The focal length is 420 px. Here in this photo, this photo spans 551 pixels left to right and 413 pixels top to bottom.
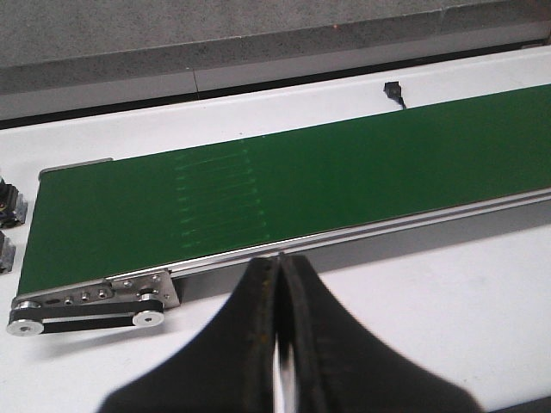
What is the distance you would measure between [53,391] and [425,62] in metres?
0.662

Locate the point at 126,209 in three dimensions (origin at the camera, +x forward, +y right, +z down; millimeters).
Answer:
(421, -149, 22)

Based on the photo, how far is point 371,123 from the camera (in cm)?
49.5

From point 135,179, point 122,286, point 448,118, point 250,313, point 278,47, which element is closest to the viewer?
point 250,313

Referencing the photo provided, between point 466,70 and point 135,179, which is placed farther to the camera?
point 466,70

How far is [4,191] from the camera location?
476 millimetres

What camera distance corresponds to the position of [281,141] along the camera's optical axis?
1.578ft

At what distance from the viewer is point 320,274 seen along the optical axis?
0.445 metres

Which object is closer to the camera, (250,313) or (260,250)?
(250,313)

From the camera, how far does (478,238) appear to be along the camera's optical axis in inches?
18.36

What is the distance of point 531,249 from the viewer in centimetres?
45.5

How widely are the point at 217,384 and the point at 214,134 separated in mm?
548

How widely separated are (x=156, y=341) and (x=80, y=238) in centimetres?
12.0

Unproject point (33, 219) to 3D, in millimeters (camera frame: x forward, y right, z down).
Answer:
(417, -238, 32)

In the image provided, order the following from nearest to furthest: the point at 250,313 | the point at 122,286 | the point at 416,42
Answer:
1. the point at 250,313
2. the point at 122,286
3. the point at 416,42

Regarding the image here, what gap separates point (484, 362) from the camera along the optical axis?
37.9 cm

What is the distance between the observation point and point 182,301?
42.8 cm

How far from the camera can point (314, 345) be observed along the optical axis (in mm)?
74

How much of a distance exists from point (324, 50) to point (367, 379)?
23.96 inches

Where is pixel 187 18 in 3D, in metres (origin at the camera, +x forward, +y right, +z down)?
(0.605, -0.127, -0.241)

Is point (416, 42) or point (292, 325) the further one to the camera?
point (416, 42)

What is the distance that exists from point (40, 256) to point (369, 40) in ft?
1.672

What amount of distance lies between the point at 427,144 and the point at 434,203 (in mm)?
87
